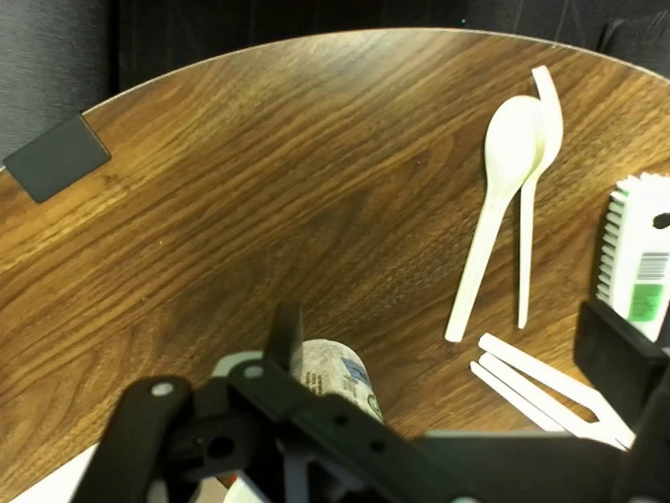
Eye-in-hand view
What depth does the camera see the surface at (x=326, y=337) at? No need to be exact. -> Somewhere near 32 centimeters.
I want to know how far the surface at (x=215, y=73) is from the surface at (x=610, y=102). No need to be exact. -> roughly 21 centimeters
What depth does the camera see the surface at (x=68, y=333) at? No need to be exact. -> It's roughly 31 centimeters from the lens.
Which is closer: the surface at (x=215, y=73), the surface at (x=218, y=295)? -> The surface at (x=215, y=73) is closer to the camera.
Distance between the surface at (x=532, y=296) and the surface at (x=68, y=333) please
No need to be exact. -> I'd say 28 centimeters.
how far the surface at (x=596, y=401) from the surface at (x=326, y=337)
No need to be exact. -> They're about 18 centimeters apart.
